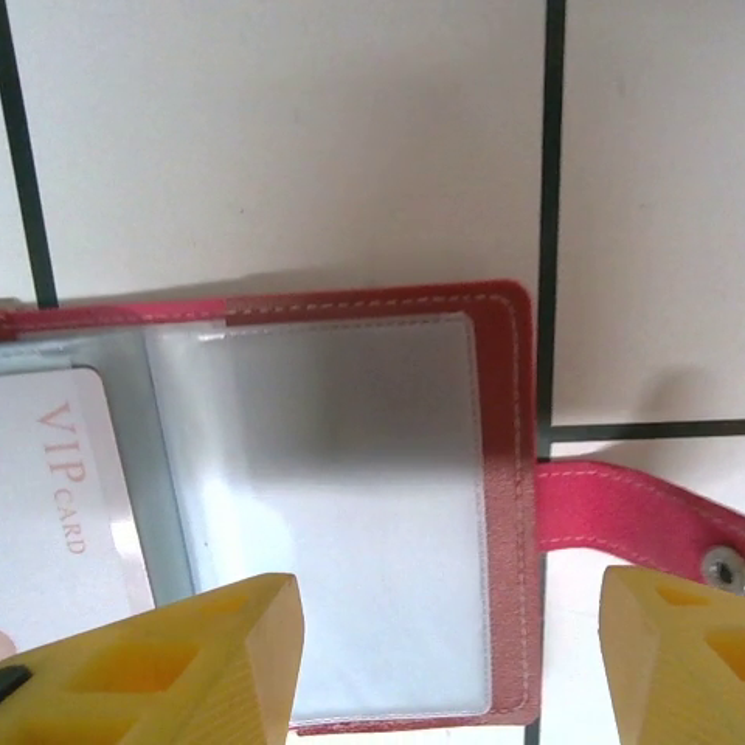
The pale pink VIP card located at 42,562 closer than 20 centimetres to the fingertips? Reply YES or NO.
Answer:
YES
